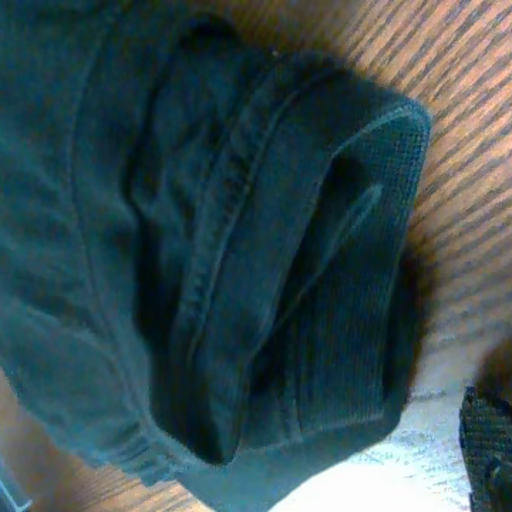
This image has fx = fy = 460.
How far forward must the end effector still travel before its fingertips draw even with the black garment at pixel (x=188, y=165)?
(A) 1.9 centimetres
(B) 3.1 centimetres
(A) 1.9 centimetres
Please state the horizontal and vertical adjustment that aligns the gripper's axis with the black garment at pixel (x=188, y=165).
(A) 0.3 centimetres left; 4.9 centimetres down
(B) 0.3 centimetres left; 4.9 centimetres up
(B) 0.3 centimetres left; 4.9 centimetres up
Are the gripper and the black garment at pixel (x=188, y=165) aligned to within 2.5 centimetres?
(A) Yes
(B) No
(B) No
